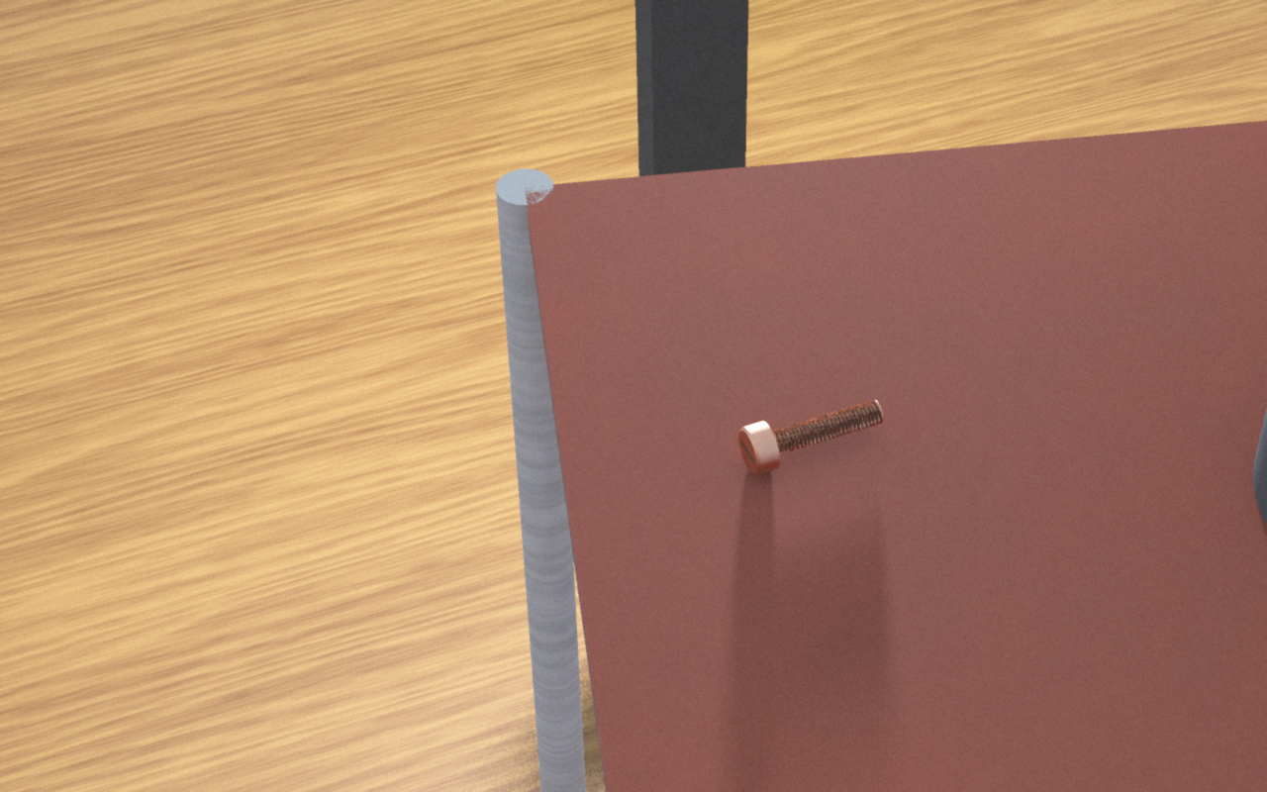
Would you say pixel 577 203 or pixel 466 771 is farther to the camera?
pixel 466 771

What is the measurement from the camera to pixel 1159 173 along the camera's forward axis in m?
0.510

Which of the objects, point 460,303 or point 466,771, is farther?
point 460,303

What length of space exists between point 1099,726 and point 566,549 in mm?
209

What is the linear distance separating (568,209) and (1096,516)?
0.449 ft

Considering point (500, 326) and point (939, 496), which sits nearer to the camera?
point (939, 496)

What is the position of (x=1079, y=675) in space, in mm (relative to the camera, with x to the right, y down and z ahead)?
(78, 49, 409)

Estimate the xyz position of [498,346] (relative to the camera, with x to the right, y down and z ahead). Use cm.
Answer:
(-14.6, -5.4, 253.3)

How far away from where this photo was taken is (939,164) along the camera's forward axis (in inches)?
20.23

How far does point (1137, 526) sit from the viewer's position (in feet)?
1.426

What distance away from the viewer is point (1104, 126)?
279.5 centimetres

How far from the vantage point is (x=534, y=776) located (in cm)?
211.4

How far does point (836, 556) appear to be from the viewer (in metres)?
0.430

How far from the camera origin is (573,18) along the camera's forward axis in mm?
2978

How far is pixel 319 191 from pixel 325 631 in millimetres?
678

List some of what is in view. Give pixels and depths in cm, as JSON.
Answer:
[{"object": "bolt", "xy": [808, 433], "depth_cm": 44.5}]

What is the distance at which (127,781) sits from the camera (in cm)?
211.9

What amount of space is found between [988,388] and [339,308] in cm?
215.9
